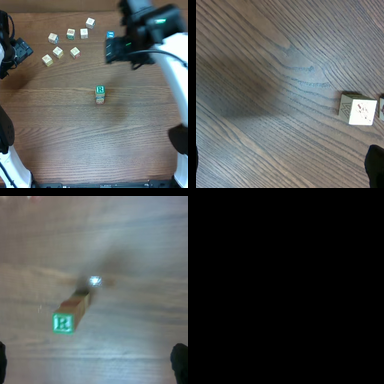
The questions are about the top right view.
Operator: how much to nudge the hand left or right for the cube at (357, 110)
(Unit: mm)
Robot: About 96 mm right, I think.
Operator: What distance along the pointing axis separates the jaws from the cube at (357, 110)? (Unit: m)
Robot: About 0.098 m.
